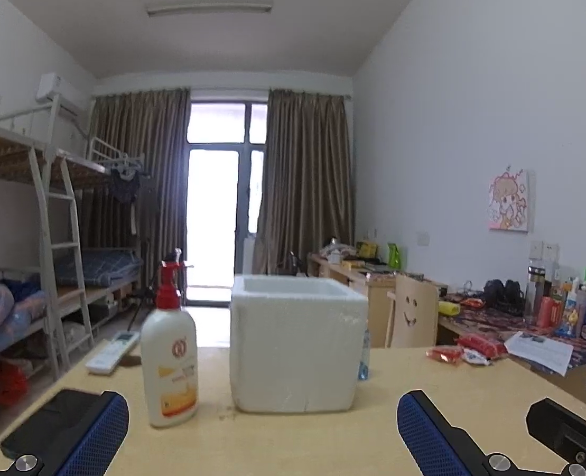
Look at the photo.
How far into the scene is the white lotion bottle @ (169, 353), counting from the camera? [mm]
324 mm.

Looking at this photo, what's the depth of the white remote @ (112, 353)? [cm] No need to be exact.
48 cm.

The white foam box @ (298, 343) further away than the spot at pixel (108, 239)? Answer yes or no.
No.

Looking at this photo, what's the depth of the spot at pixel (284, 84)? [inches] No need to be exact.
152 in.

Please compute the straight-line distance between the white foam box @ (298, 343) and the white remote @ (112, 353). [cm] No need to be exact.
34 cm.

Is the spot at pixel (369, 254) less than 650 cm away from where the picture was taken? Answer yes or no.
Yes.

